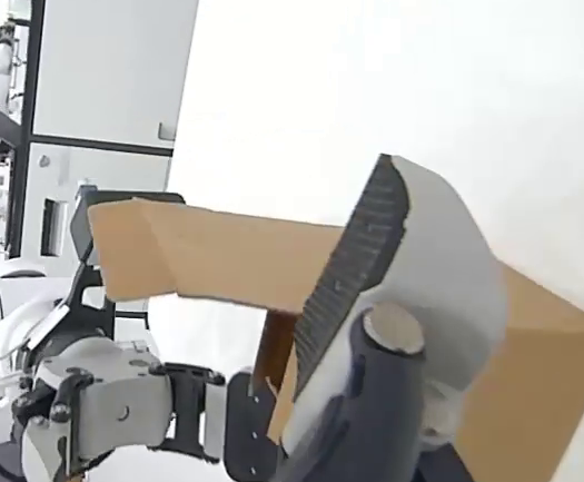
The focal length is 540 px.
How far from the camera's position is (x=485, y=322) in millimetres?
93

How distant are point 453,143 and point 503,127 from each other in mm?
30

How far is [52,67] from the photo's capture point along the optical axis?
830 mm

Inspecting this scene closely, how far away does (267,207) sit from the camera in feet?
1.540

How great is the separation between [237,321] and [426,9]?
307 mm

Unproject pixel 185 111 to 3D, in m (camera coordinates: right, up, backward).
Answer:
(-0.138, 0.163, -0.681)

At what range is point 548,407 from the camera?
0.748 feet

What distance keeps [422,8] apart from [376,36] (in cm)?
4.0

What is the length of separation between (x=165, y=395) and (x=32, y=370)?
0.093 m

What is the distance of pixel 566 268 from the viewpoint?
24.2 centimetres

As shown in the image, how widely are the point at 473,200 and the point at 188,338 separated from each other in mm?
415

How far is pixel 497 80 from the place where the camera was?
272 millimetres

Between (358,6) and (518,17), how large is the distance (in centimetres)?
13.0

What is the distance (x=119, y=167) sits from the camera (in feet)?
3.124

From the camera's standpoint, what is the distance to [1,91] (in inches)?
73.67

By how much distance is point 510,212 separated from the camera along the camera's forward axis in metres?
0.266

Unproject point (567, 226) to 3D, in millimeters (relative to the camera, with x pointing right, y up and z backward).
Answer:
(102, 6, -243)

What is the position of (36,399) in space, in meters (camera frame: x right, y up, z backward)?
(-0.137, -0.089, -0.274)
